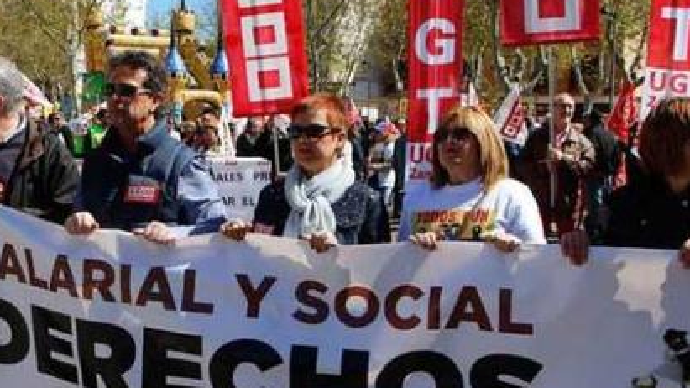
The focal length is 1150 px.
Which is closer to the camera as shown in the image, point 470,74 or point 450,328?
point 450,328

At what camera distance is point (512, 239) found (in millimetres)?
3820

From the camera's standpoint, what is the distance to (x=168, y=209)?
4467 millimetres

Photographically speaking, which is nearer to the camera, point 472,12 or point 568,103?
point 568,103

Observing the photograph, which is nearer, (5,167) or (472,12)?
(5,167)

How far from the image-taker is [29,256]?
13.7ft

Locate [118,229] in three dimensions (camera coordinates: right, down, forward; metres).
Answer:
(-0.87, 0.14, 4.38)

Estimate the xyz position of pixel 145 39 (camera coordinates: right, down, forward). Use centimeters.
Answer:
(-695, -538, 3956)

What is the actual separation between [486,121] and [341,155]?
0.63 m

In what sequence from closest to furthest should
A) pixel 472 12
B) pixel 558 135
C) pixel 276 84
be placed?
pixel 276 84 → pixel 558 135 → pixel 472 12

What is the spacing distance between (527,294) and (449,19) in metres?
6.18

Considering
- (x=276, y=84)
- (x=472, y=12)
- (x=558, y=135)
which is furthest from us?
(x=472, y=12)

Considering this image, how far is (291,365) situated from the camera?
3920 millimetres

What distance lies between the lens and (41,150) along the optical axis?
14.9ft

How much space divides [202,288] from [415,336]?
765 mm

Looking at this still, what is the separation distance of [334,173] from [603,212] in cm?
99

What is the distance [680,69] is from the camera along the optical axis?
6.48m

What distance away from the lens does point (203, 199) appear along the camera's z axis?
453 centimetres

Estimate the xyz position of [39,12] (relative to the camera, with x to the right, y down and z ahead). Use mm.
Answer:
(-11332, -6751, 41836)

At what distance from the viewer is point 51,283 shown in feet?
13.6

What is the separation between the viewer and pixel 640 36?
38.0 metres

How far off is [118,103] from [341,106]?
885mm

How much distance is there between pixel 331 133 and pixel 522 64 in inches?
1264
